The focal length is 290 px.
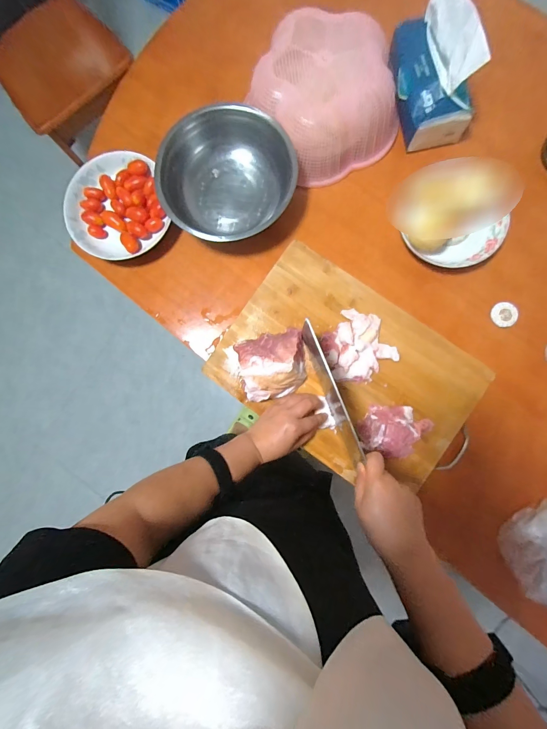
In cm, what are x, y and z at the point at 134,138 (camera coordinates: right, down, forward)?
(-26.4, -42.9, 55.7)

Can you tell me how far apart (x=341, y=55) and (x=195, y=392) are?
1.055m

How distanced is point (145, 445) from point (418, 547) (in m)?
1.100

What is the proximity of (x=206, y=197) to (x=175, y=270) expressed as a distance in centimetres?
14.6

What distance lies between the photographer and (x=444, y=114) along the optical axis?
1.499 feet

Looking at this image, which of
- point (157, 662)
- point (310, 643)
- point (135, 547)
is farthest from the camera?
point (135, 547)

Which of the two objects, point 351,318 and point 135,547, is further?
point 351,318

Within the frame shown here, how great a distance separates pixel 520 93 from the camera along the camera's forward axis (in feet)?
1.617

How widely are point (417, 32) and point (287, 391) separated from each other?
0.590 m

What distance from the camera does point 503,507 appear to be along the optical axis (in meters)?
0.453

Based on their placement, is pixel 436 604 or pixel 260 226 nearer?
pixel 436 604

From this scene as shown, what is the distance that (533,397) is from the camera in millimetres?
476

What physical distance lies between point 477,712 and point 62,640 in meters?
0.312

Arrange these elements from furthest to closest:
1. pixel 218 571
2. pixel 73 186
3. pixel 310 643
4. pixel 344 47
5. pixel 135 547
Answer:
pixel 73 186 > pixel 344 47 > pixel 135 547 > pixel 218 571 > pixel 310 643

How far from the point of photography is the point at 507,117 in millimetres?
497

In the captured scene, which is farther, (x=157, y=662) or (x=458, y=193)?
(x=458, y=193)

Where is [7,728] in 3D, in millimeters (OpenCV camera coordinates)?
(-103, 140, 113)

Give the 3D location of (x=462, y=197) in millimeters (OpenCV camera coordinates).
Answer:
(286, -252, 443)

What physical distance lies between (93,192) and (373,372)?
57.1 cm

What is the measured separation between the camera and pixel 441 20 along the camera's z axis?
0.432m

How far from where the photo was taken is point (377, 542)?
1.016ft

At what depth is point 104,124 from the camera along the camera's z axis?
531 millimetres

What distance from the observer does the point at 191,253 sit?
514mm
